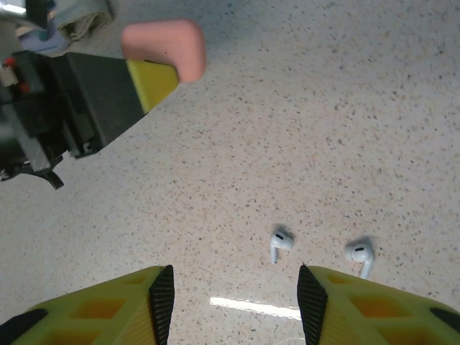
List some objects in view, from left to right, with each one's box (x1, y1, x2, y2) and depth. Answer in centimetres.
folded cloth: [20, 21, 69, 54], 43.8 cm
folded cloth: [54, 0, 112, 42], 35.9 cm
white wireless earbud: [270, 230, 293, 264], 26.8 cm
white wireless earbud: [345, 244, 374, 279], 23.6 cm

